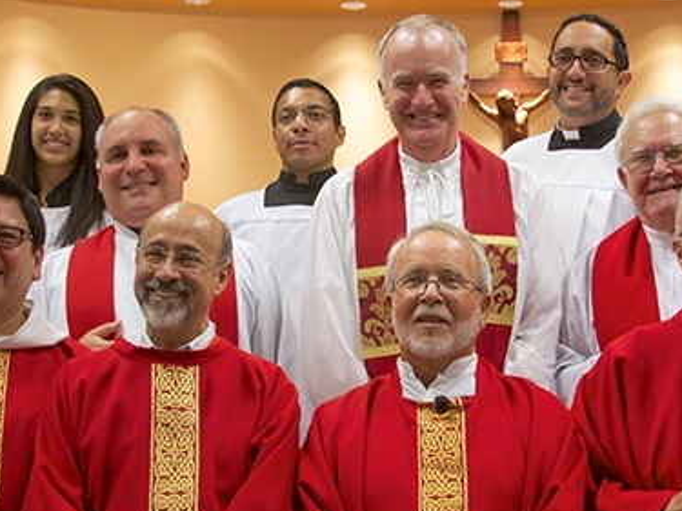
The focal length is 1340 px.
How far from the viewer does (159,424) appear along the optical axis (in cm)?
367

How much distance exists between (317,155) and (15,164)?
134 centimetres

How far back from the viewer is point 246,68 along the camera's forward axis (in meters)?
10.6

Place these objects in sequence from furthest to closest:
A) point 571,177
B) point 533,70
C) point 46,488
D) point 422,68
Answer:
point 533,70 > point 571,177 > point 422,68 > point 46,488

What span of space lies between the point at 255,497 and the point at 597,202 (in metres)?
2.51

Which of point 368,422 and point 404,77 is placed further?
point 404,77

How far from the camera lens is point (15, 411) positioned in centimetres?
381

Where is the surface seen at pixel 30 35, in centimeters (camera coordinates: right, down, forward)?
(-233, -165, 1018)

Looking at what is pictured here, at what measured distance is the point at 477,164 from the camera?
15.3 feet

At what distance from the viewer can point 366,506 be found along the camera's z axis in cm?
361

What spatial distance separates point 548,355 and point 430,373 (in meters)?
0.69

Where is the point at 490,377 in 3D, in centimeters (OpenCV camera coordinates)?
(43, 35, 382)

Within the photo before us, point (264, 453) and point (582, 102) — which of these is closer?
point (264, 453)

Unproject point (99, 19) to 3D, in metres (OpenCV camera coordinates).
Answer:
(-1.86, -1.82, 10.41)

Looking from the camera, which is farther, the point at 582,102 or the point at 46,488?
the point at 582,102

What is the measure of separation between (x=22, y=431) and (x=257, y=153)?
676cm

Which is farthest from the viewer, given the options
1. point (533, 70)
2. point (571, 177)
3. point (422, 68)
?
point (533, 70)

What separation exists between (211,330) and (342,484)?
1.96ft

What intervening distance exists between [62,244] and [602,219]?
214 centimetres

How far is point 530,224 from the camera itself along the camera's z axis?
4.60m

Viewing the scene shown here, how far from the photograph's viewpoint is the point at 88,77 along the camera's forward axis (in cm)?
1032

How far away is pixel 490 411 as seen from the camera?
12.2 feet

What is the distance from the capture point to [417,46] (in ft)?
14.4
